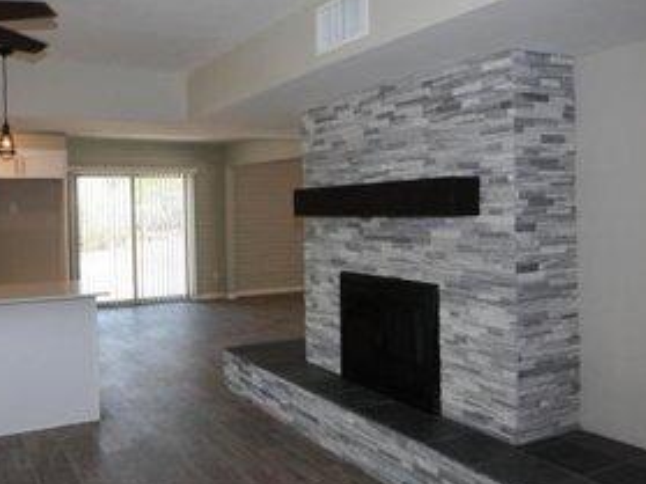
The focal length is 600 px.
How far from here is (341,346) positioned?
4564 mm

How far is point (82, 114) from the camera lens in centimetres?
501

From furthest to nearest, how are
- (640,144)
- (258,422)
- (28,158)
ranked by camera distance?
(28,158), (258,422), (640,144)

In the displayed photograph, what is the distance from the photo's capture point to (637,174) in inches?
127

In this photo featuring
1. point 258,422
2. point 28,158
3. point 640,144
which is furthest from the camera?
point 28,158

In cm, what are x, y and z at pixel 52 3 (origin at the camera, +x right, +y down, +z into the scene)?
(-164, -144, 343)

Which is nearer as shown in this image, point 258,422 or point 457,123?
point 457,123

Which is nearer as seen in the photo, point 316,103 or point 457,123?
point 457,123

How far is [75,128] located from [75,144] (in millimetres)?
2547

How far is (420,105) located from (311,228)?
1.55 m

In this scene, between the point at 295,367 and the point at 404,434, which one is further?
the point at 295,367

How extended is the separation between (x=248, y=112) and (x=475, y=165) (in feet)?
7.66

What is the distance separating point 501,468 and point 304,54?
99.0 inches

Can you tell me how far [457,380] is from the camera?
3.68 meters

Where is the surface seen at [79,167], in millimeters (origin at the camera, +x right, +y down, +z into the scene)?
(-3589, -1091, 8471)

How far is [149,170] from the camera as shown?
911 centimetres

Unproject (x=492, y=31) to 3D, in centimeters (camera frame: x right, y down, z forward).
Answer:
(77, -99, 289)

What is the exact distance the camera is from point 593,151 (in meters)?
3.42

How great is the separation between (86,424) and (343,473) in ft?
6.53

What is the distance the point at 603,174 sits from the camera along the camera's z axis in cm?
339

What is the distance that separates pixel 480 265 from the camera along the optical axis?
11.4 feet

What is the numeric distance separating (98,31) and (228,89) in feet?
3.49

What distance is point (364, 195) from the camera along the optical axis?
4052mm
